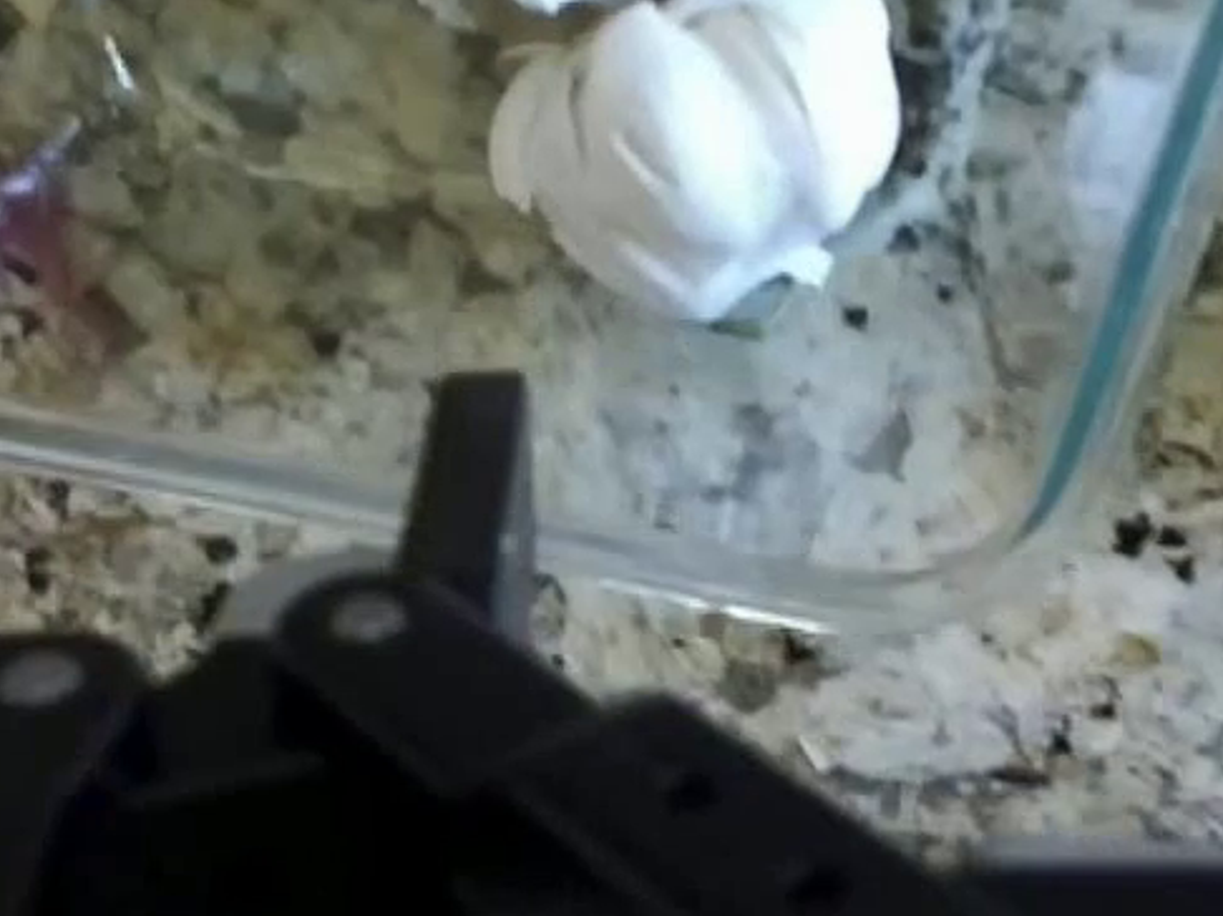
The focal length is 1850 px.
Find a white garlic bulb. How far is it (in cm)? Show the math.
Position in the image: (695, 137)
Opposite edges: (558, 241), (889, 44)
Apparent span = √((889 − 558)² + (241 − 44)²) = 385 px
True span ≈ 4.9 cm
Distance from the camera = focal length × true span / apparent span = 1850 × 4.9 / 385 = 23.5 cm
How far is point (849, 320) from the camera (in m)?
0.28
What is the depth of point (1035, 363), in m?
0.28
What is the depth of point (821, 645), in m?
0.31
